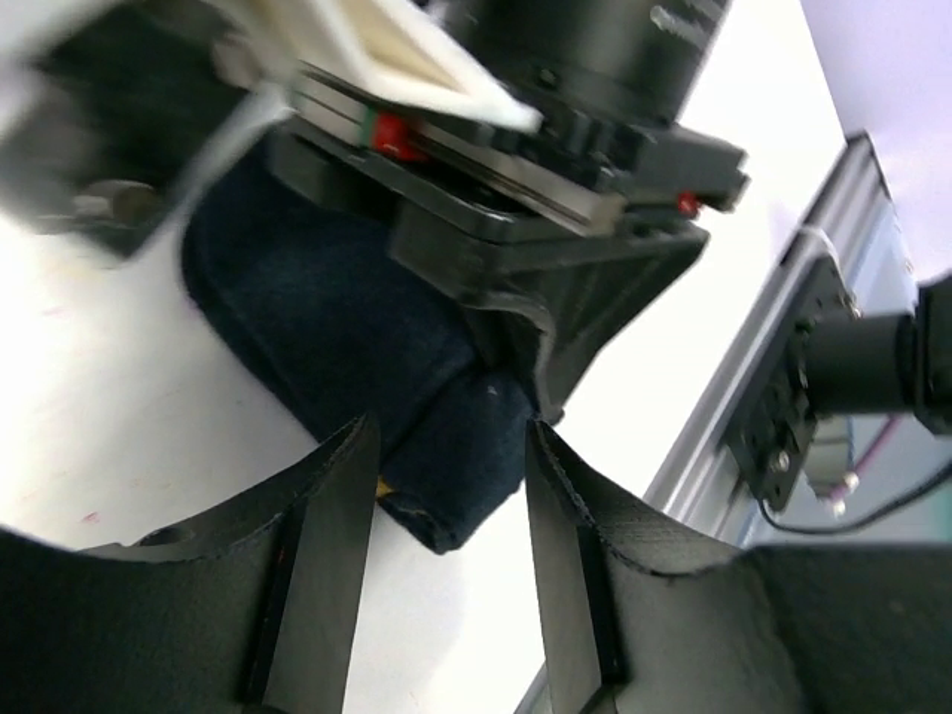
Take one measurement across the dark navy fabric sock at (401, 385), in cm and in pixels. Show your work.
Real span: about 12.6 cm
Edges: (210, 189), (508, 494)
Span in the image = sqrt((508 - 210)^2 + (494 - 189)^2) = 426 px
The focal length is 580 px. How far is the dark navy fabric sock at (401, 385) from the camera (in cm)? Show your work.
Depth = focal length * real span / span in the image = 580 * 12.6 / 426 = 17.2 cm
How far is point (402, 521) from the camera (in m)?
0.183
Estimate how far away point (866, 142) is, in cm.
52.7
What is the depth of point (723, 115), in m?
0.364
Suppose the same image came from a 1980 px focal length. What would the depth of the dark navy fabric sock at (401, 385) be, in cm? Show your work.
Depth = focal length * real span / span in the image = 1980 * 12.6 / 426 = 58.6 cm
